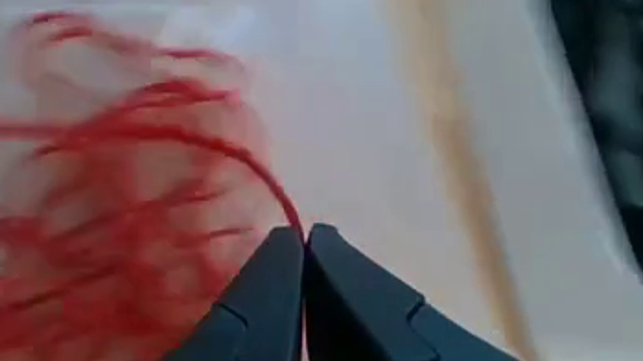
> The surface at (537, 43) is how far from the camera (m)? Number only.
0.229
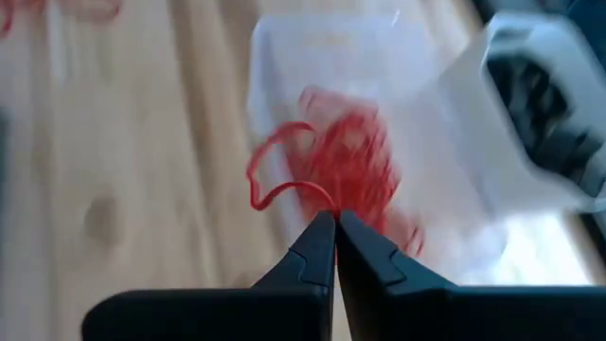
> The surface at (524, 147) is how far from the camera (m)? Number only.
0.282
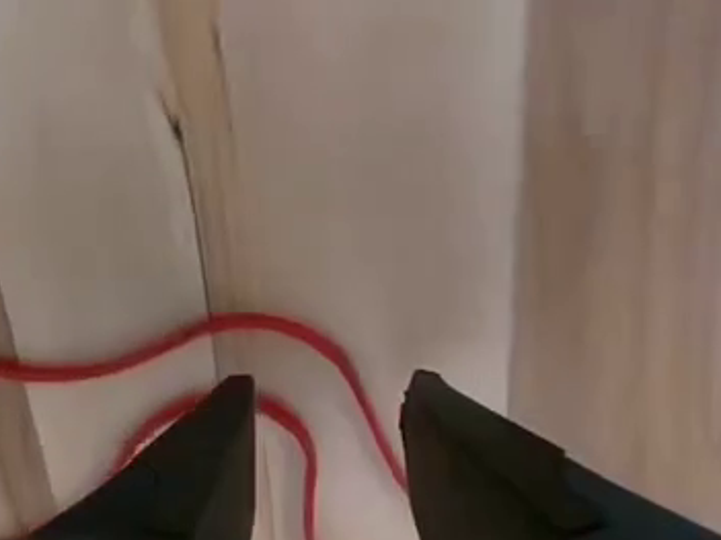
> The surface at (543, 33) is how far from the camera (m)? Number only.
0.099
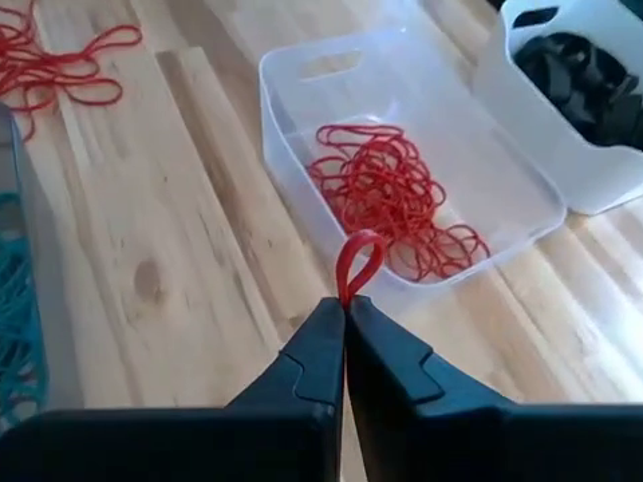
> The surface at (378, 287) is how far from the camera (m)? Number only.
0.312
